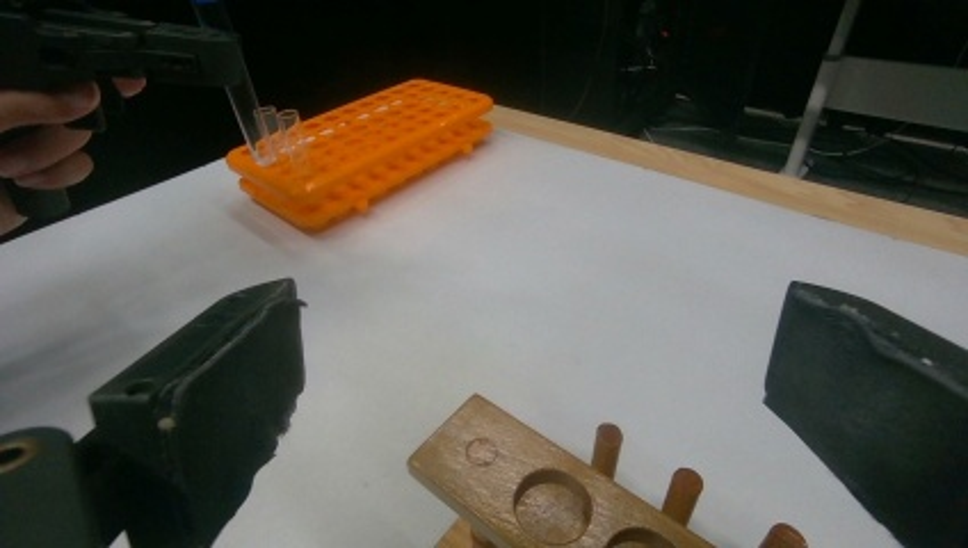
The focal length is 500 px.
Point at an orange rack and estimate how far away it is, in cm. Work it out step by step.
Position in the image: (377, 142)
Edges: (253, 198), (491, 104)
Span in the image = √((491 − 253)² + (198 − 104)²) = 256 px
Physical span ≈ 24.6 cm
Depth = focal length × physical span ÷ span in the image = 500 × 24.6 ÷ 256 = 48.0 cm
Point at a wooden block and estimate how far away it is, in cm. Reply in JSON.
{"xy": [528, 496], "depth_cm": 15.4}
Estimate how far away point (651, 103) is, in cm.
194.8
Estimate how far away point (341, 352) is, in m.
0.315
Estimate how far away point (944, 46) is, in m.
1.409
